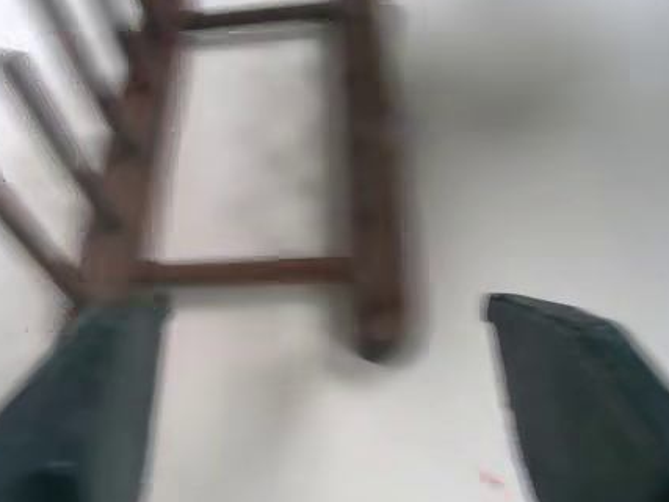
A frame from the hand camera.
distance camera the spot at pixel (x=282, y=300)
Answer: Approximately 8.5 inches
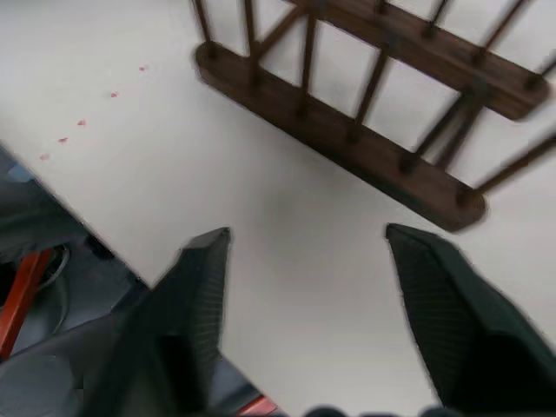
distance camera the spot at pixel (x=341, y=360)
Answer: Approximately 7.4 inches
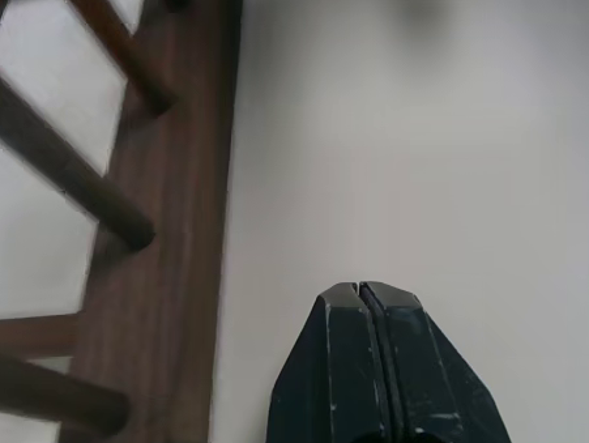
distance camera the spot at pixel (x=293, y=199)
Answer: Approximately 4.9 inches
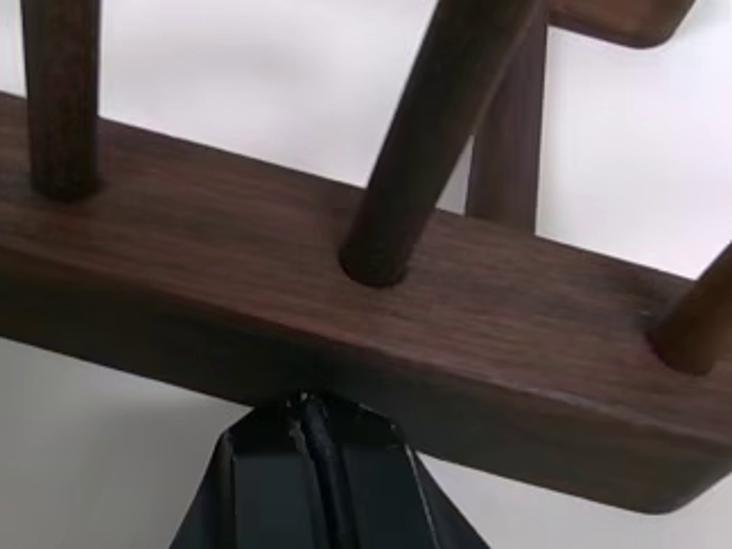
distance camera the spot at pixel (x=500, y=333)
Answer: Approximately 3.8 inches
